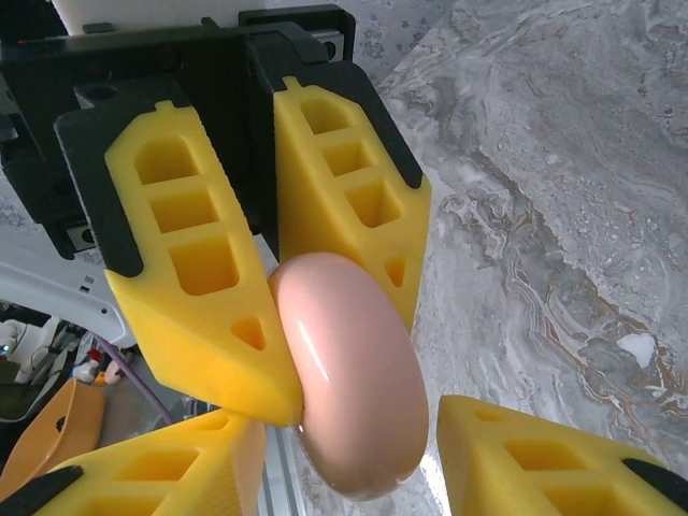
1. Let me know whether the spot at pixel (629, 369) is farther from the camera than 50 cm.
no
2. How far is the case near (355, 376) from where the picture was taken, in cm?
6.5
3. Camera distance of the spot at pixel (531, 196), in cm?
36.4
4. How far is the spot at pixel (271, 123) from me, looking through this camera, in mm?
100
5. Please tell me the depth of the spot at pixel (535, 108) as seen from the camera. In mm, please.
408
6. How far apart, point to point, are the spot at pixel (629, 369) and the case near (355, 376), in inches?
10.3
